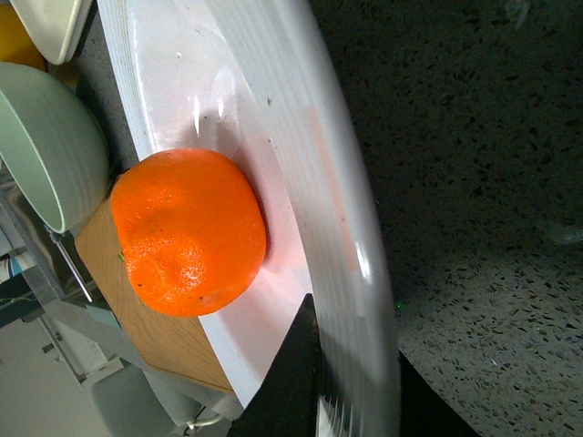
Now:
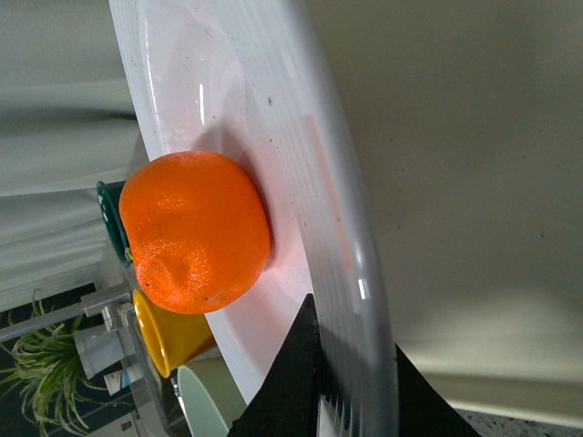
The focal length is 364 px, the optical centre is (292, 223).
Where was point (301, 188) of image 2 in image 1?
moved
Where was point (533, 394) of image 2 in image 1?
out of view
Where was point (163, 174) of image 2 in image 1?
moved
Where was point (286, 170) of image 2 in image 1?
moved
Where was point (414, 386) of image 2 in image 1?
on the gripper
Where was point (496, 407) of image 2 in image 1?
out of view
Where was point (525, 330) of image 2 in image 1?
out of view
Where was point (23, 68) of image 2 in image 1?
out of view
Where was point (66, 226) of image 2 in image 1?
out of view
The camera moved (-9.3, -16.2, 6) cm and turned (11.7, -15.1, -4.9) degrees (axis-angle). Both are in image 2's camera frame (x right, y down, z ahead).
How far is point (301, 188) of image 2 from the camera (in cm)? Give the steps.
Match in image 1: it moved, so can't triangulate
Depth ~ 6.5 cm
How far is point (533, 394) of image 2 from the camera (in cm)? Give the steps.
Match in image 1: out of view, so can't triangulate
Depth ~ 10.8 cm
